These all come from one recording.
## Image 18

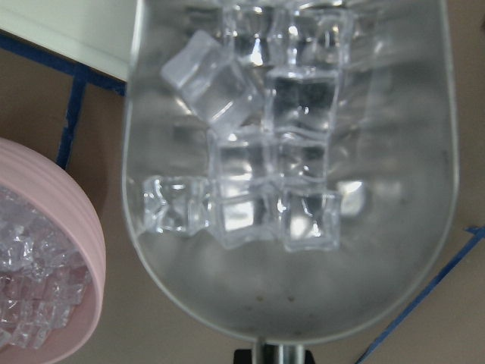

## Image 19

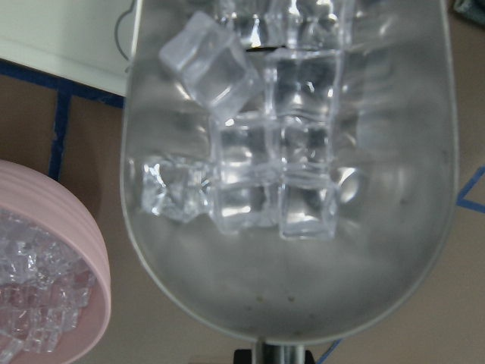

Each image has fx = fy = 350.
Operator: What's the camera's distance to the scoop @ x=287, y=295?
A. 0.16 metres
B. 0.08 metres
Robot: A. 0.16 metres
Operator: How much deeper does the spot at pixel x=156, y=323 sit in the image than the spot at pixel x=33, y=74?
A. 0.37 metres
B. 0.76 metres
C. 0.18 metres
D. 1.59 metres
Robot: C. 0.18 metres
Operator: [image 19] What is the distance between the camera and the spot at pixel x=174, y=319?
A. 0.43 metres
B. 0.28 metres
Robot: A. 0.43 metres
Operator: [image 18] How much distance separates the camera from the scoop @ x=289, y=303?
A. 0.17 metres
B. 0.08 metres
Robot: A. 0.17 metres
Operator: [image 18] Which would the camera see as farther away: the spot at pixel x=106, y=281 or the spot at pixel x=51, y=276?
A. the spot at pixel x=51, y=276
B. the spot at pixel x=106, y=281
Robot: B. the spot at pixel x=106, y=281
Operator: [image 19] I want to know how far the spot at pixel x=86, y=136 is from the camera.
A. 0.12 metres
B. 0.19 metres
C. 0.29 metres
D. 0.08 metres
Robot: C. 0.29 metres
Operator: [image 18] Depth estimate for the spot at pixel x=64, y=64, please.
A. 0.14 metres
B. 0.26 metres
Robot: B. 0.26 metres
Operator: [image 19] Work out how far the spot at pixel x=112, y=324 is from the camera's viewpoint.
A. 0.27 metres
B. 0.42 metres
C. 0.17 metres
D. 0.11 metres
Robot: B. 0.42 metres
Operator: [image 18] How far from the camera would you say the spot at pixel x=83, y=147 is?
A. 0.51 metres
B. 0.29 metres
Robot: B. 0.29 metres
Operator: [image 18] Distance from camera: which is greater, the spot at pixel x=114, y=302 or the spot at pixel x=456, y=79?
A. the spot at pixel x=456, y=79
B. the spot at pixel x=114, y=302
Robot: B. the spot at pixel x=114, y=302
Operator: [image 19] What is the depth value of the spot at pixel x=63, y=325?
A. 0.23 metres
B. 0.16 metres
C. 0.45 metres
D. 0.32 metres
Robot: D. 0.32 metres
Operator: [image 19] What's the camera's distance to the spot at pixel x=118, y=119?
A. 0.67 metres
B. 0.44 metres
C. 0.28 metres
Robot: C. 0.28 metres
